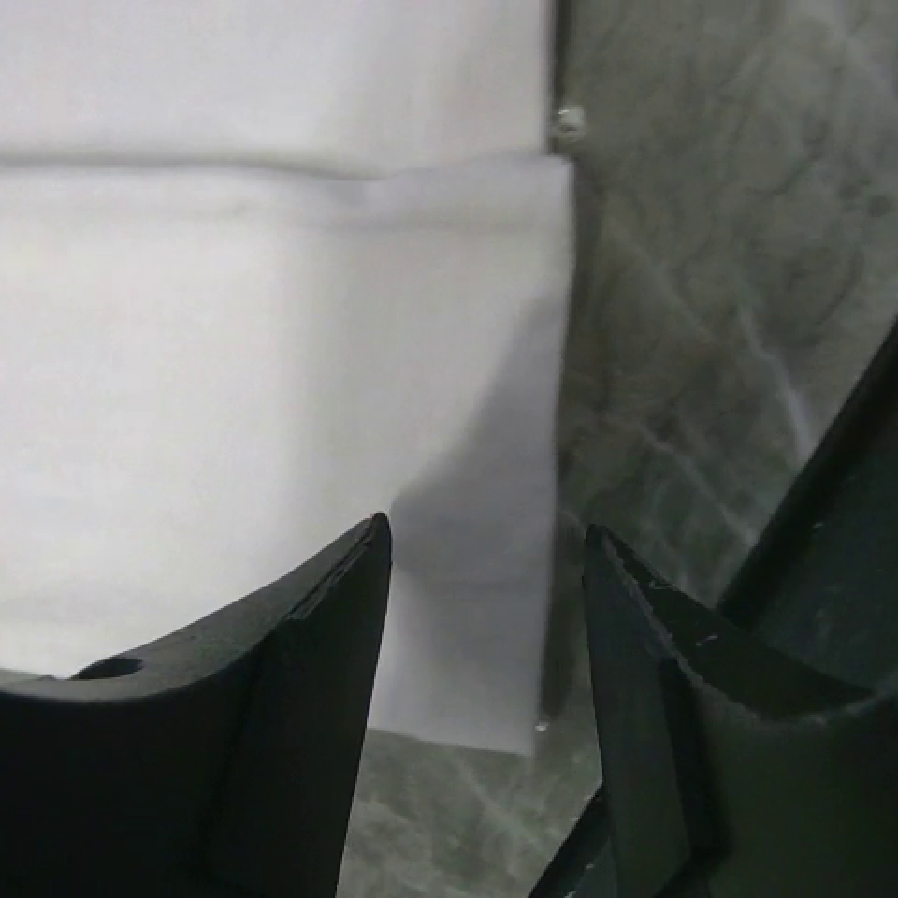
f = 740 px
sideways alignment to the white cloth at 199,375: left: 6.4 cm
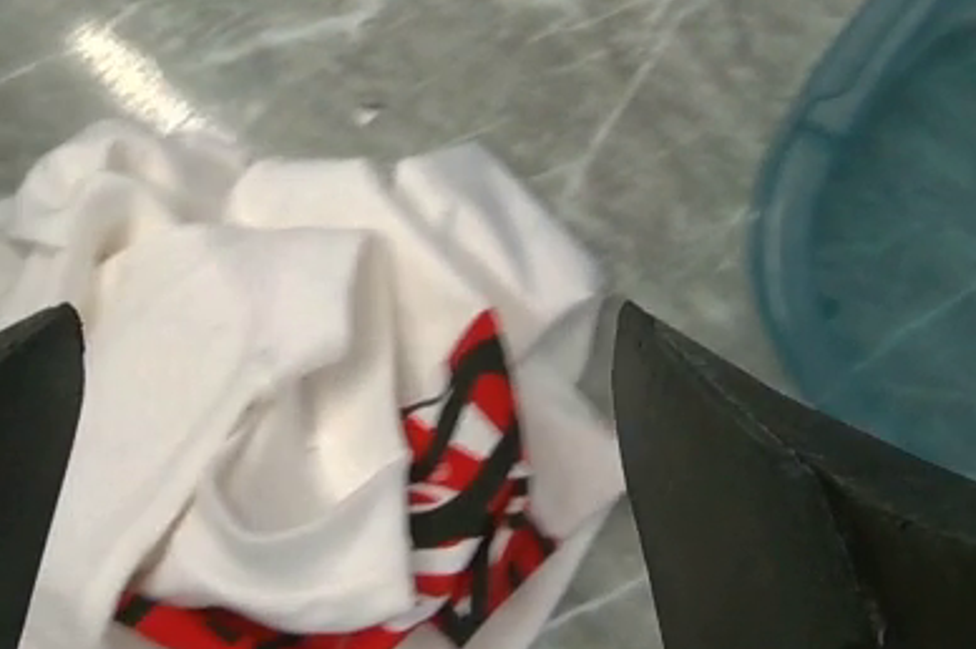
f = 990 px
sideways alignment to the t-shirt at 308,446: left: 1.6 cm
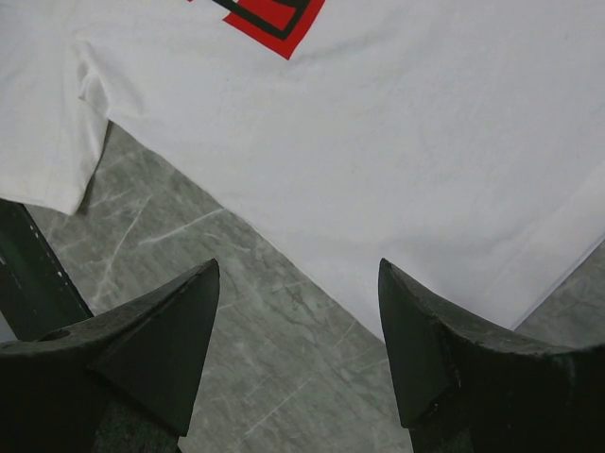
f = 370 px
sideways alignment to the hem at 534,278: right: 13.7 cm
